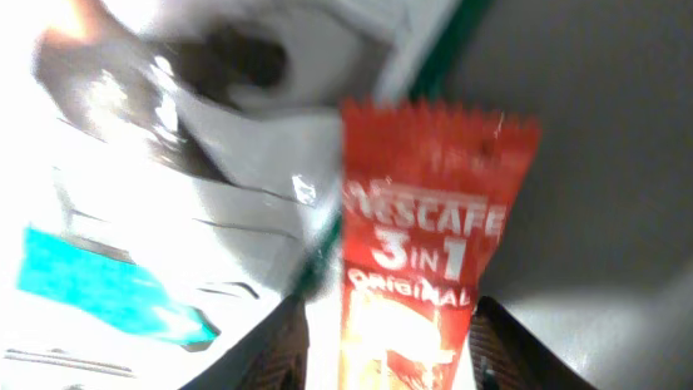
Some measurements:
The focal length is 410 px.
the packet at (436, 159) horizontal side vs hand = Right
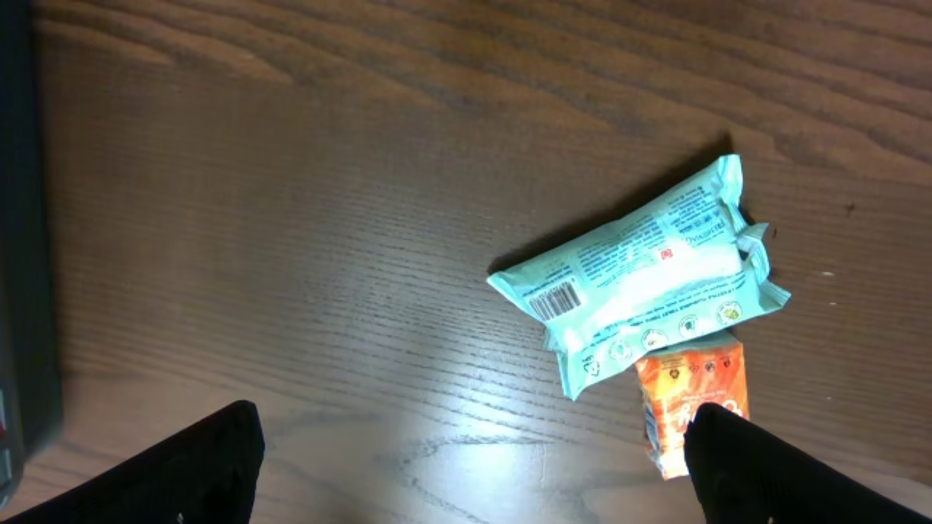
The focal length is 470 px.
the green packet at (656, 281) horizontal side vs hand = Right
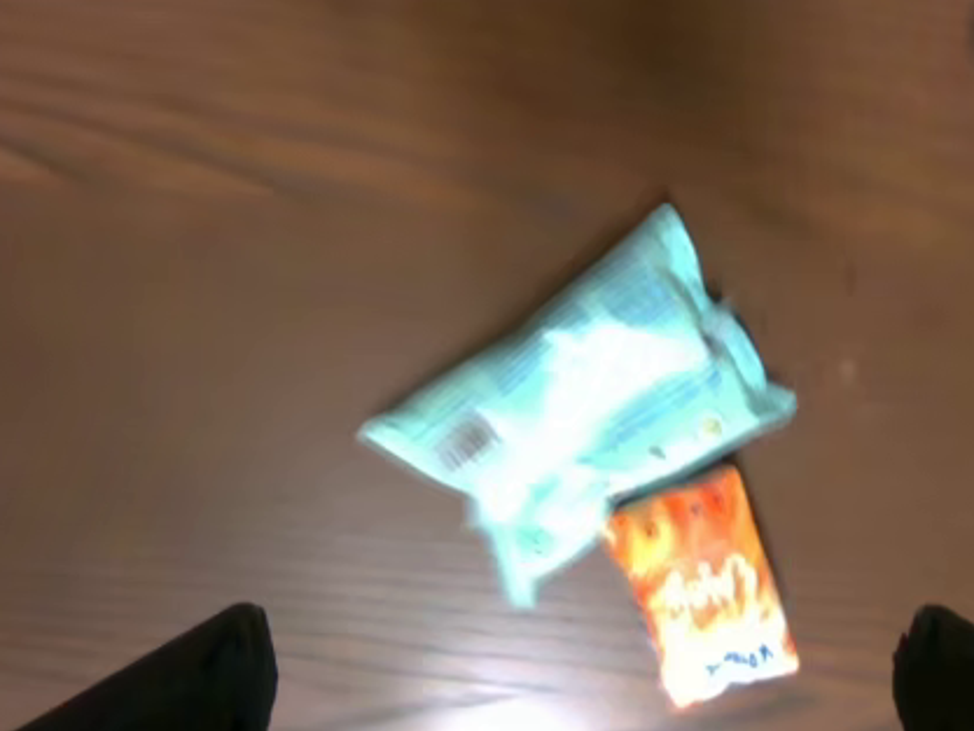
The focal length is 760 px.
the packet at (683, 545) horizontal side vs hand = Right
